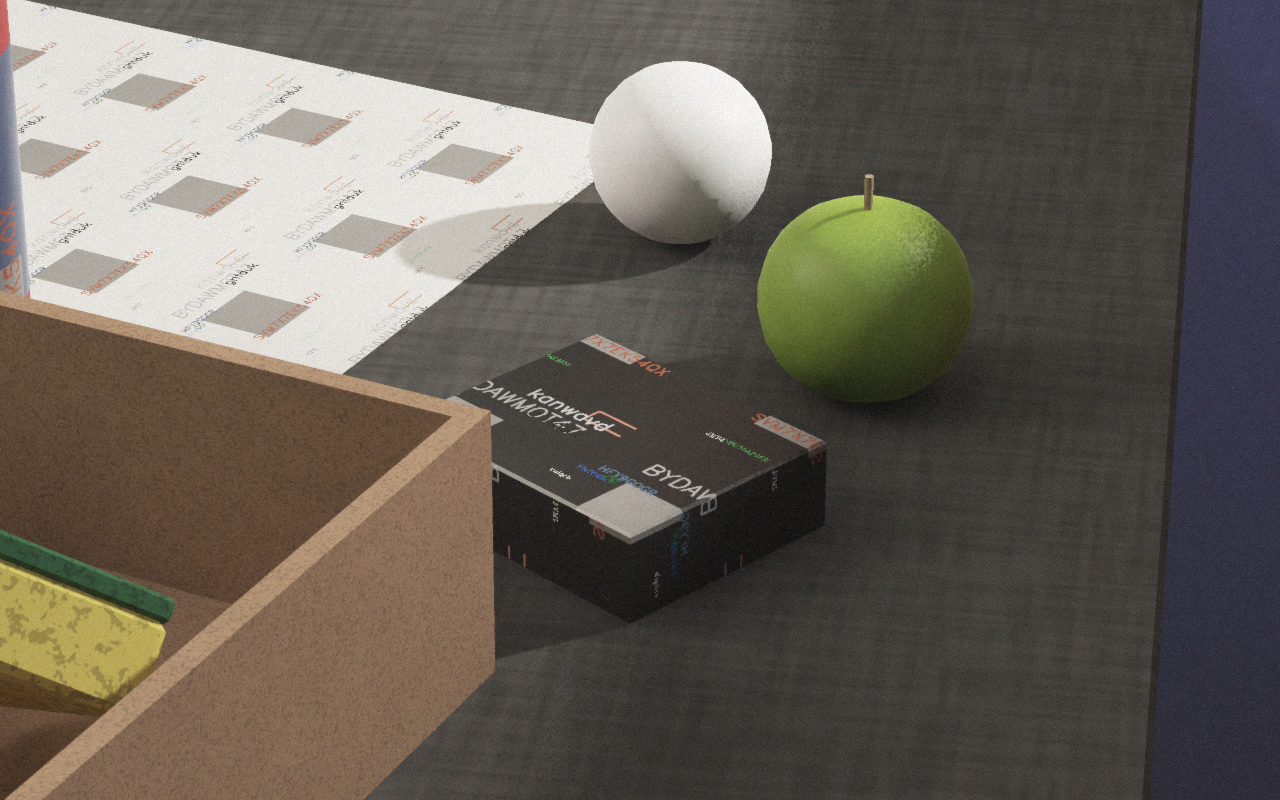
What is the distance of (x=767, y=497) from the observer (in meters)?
1.022

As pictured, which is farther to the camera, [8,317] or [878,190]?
[878,190]

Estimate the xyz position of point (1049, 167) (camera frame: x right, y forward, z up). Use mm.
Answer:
(134, 1255, 76)

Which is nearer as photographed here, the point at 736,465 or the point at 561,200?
the point at 736,465

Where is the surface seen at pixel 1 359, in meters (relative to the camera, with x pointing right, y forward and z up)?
(-0.167, 1.003, 0.011)

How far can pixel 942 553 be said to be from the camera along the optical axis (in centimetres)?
103.3

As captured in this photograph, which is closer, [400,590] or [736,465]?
[400,590]

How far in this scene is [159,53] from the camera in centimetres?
133.7

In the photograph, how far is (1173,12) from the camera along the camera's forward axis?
1374mm

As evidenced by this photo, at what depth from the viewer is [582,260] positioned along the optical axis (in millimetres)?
1192

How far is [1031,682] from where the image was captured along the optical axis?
3.200 ft

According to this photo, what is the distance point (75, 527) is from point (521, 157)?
290mm

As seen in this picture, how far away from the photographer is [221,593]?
100.3cm

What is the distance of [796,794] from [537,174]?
1.205 feet

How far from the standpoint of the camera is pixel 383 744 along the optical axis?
931 mm

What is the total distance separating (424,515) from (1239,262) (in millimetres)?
1964

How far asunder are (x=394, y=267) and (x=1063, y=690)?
0.305m
